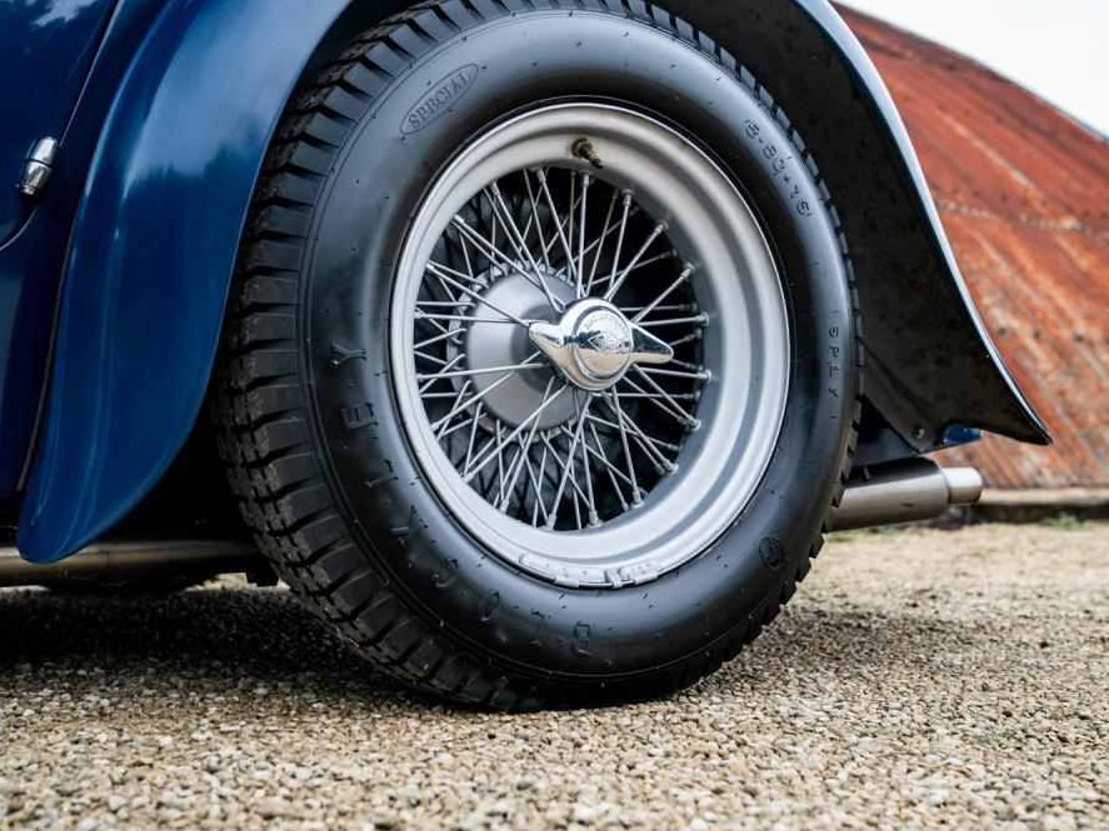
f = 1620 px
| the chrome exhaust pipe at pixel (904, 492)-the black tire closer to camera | black tire |
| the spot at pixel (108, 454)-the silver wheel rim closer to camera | spot at pixel (108, 454) |
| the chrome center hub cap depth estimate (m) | 1.55 |
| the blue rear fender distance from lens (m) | 1.42 |
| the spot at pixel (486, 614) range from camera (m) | 1.42 |
